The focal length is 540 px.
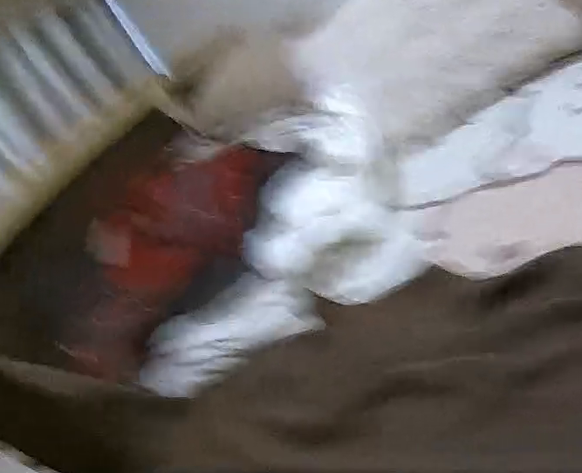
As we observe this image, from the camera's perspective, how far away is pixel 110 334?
60.8 centimetres

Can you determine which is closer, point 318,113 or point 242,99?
point 318,113

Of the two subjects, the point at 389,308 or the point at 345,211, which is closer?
the point at 389,308

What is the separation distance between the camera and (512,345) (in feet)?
0.946

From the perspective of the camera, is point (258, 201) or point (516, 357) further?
point (258, 201)

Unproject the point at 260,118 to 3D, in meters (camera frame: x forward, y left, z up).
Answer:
(1.079, 0.069, 0.239)

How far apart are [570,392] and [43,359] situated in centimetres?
85.3

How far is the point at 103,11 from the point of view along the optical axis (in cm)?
147.1

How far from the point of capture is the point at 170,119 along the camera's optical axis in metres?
1.194

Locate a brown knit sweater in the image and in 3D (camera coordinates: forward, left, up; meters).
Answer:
(425,425), at (0.286, -0.075, -0.108)

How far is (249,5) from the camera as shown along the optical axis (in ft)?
4.421

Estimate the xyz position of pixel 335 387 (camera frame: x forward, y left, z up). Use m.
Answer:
(0.394, -0.032, -0.114)

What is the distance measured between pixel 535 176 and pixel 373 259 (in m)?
0.184

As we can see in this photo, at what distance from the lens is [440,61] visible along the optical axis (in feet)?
2.334

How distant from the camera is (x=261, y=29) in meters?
1.374

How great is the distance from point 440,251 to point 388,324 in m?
0.090

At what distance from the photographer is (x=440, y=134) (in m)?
0.721

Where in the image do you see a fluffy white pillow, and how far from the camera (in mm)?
[451,23], 710 mm

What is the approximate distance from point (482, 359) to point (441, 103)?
0.503m
